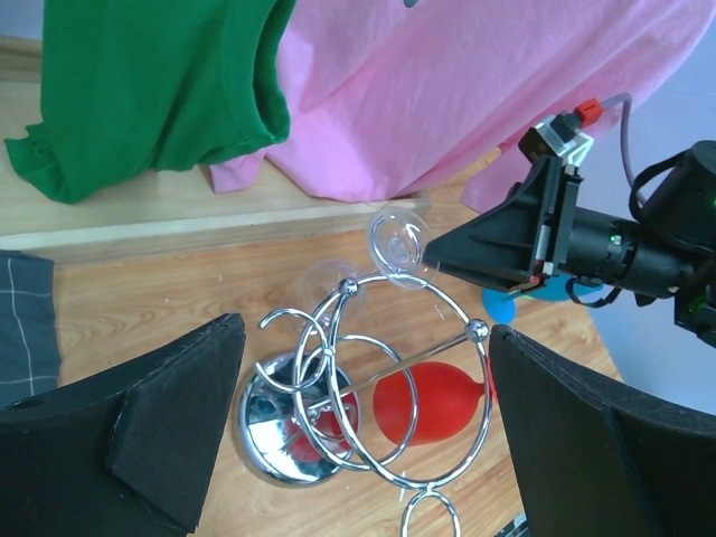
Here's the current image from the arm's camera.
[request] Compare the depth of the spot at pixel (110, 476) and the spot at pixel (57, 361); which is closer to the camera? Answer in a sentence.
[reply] Pretty sure it's the spot at pixel (110, 476).
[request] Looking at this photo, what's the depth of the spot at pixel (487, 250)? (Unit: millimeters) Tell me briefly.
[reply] Roughly 340 millimetres from the viewpoint.
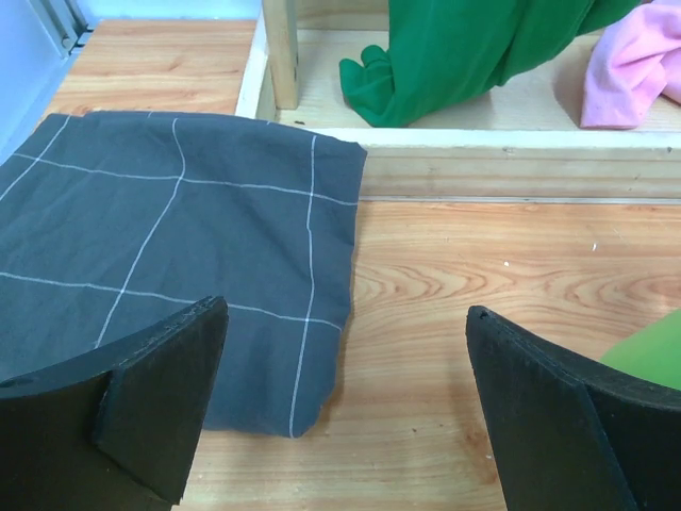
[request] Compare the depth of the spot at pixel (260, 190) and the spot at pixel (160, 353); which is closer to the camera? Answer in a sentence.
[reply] Pretty sure it's the spot at pixel (160, 353).
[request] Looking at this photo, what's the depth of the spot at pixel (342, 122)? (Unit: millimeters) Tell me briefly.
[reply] Roughly 337 millimetres from the viewpoint.
